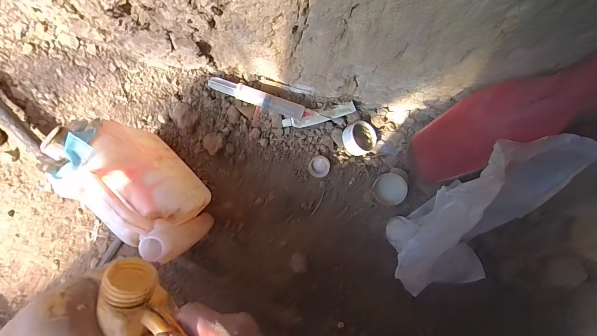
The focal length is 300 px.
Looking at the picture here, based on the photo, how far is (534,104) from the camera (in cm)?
25.2

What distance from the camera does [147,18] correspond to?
0.293 m

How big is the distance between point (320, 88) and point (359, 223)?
208 mm

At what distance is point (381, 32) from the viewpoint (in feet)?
0.860

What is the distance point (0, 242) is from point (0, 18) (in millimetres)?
343

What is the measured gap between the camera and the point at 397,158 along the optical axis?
1.494ft

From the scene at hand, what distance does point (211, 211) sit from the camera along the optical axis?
0.454m

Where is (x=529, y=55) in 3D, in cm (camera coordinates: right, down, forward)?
(20.0, -9.8, 25.8)

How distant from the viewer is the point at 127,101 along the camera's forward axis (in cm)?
45.0

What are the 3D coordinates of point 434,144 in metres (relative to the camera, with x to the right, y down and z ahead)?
(0.173, -0.030, 0.378)

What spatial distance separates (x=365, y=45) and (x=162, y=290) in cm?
29.6

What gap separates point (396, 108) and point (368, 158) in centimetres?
8.4

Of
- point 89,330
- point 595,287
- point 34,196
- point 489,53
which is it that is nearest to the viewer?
point 89,330

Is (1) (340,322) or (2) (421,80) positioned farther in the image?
(1) (340,322)

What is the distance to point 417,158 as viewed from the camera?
41.5 centimetres

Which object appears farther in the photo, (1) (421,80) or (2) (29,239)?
(2) (29,239)

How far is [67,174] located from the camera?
27.4 cm

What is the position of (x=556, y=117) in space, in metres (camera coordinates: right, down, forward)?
(0.214, -0.042, 0.247)

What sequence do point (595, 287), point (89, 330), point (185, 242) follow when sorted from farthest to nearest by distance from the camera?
point (595, 287) > point (185, 242) > point (89, 330)

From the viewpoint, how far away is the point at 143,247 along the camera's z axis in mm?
278

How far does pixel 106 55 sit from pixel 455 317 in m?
0.658

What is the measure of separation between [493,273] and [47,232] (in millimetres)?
692

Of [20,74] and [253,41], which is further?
[20,74]
